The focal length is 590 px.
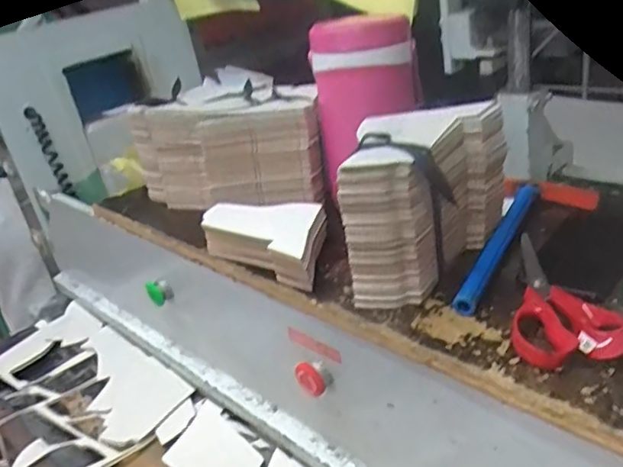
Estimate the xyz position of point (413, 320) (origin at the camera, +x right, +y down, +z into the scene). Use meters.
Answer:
(0.093, 0.079, 0.540)

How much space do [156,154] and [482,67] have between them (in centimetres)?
48.3

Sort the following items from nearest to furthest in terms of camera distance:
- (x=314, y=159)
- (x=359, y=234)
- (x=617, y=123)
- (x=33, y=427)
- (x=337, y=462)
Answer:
(x=359, y=234), (x=337, y=462), (x=314, y=159), (x=33, y=427), (x=617, y=123)

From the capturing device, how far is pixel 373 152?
552 millimetres

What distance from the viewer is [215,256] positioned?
0.734 metres

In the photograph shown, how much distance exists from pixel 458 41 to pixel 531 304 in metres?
0.421

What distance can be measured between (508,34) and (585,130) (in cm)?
73.2

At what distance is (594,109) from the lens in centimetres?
133.3

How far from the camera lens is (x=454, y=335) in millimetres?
511

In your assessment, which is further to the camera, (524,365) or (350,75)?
(350,75)

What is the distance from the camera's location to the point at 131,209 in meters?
1.009

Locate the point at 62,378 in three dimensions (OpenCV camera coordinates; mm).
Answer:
(-452, 264, 1077)

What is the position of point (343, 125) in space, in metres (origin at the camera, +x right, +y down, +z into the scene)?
(0.042, -0.140, 0.772)

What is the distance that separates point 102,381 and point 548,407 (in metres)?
0.795

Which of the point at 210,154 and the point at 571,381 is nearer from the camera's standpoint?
the point at 571,381

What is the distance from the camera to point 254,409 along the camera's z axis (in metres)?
0.803

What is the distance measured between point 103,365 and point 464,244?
70.8 centimetres

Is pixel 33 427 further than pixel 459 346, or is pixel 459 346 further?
pixel 33 427

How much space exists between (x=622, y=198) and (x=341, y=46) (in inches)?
15.14

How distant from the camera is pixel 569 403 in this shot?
0.421m

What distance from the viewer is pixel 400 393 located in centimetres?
64.8

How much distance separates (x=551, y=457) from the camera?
0.558 metres

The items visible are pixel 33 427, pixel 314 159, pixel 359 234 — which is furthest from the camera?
pixel 33 427
